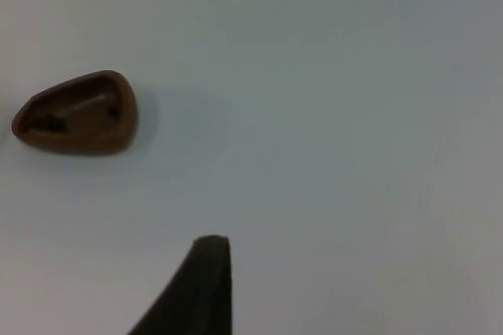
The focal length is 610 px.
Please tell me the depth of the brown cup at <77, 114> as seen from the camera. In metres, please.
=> 0.491 metres
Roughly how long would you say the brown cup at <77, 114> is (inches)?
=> 3.7 inches
